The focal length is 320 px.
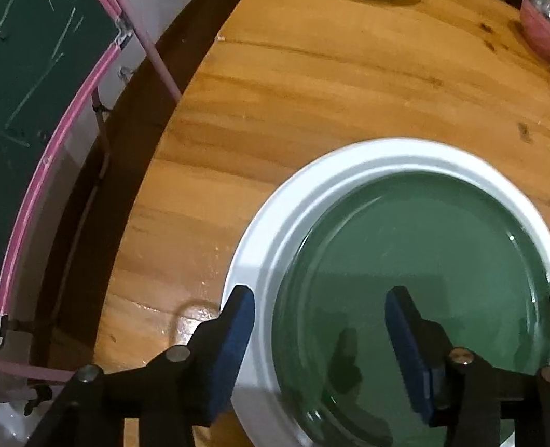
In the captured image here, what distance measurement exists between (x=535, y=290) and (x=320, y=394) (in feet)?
0.51

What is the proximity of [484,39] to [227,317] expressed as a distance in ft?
1.31

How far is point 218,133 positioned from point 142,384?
0.17 meters

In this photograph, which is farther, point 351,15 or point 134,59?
point 134,59

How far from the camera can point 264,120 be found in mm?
209

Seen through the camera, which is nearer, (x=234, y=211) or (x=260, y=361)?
(x=260, y=361)

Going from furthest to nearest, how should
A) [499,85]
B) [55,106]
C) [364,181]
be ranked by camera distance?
[55,106] → [499,85] → [364,181]

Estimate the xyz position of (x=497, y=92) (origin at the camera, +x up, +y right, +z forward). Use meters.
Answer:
(0.129, 0.214, 0.238)

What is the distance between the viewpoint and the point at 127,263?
17.2cm

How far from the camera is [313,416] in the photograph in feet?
0.44

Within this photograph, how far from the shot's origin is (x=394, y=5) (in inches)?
10.88

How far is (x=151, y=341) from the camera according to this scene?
0.517 ft

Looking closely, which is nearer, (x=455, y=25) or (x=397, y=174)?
(x=397, y=174)

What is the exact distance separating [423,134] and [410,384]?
0.622 feet

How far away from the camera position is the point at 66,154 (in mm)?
743

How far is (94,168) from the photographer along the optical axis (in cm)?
88.1

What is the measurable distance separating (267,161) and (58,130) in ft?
1.13

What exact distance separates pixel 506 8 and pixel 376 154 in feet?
1.51

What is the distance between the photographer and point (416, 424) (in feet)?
0.44

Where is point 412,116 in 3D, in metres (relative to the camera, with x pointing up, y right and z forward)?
(0.082, 0.103, 0.217)

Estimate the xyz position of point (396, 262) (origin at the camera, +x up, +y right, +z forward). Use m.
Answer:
(-0.022, 0.066, 0.167)

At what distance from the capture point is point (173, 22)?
43.03 inches

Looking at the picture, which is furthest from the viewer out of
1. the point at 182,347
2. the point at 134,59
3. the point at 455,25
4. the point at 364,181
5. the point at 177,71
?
the point at 177,71
